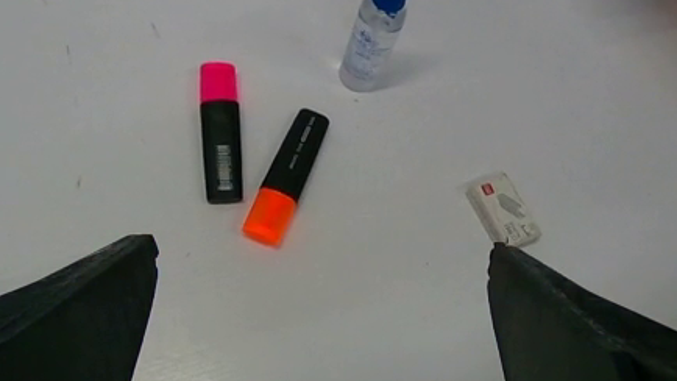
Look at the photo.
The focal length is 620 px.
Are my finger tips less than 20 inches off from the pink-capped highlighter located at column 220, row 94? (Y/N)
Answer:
Y.
